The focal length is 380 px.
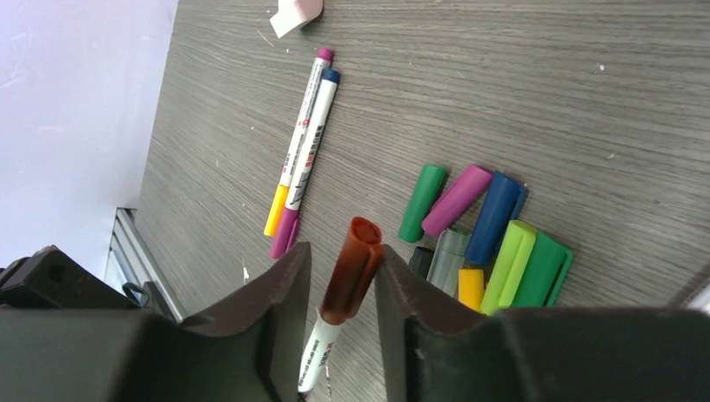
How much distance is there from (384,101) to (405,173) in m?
0.05

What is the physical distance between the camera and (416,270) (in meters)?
0.19

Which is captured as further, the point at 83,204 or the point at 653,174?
the point at 83,204

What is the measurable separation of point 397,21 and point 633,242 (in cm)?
16.7

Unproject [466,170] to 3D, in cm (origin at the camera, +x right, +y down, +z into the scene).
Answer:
(5.1, -1.4, 17.3)

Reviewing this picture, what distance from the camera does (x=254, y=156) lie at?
1.065ft

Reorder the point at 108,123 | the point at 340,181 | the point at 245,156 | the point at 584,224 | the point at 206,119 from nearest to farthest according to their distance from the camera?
the point at 584,224
the point at 340,181
the point at 245,156
the point at 206,119
the point at 108,123

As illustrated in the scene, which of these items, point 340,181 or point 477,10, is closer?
point 477,10

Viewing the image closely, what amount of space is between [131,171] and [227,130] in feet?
1.13

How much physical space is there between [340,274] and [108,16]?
0.58m

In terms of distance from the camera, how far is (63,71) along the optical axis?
0.50 metres

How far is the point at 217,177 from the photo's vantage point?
0.37 m

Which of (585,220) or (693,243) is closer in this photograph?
(693,243)

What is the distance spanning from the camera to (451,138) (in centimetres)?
19.1

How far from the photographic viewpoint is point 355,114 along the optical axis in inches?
9.49

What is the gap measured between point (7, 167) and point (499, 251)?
25.27 inches

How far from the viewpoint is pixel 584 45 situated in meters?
0.15

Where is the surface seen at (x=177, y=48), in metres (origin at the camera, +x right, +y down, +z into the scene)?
(-0.227, -0.196, 0.478)

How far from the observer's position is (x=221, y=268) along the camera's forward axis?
35.3 centimetres

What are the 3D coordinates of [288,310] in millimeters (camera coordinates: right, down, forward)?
(-15, 25, 86)

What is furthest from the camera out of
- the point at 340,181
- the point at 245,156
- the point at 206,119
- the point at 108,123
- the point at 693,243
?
the point at 108,123

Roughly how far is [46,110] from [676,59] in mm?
657

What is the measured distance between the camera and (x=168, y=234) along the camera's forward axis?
17.80 inches
